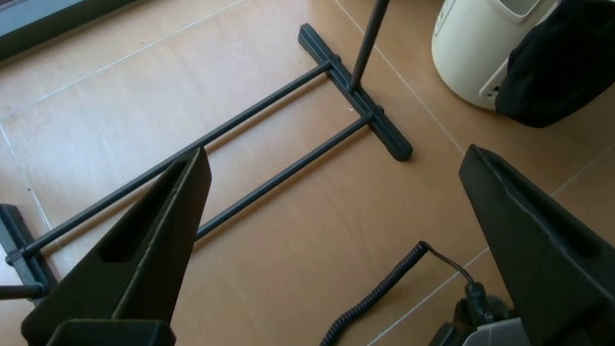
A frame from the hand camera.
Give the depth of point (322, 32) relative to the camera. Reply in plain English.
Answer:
Point (322, 32) appears at a camera distance of 85.5 cm.
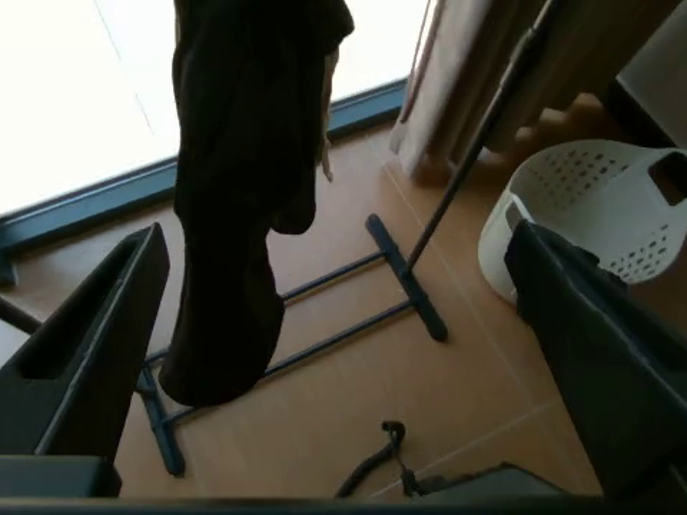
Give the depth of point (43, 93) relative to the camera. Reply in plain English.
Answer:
Point (43, 93) appears at a camera distance of 100.3 cm.
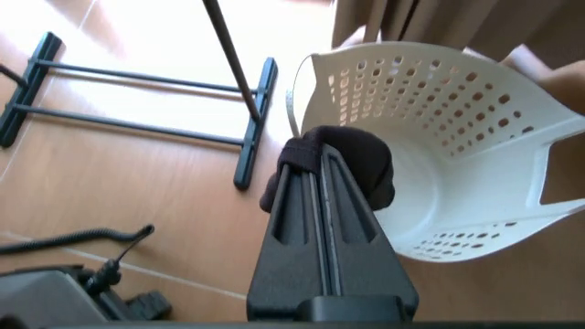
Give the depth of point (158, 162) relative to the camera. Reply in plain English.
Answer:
Point (158, 162) appears at a camera distance of 82.6 cm.
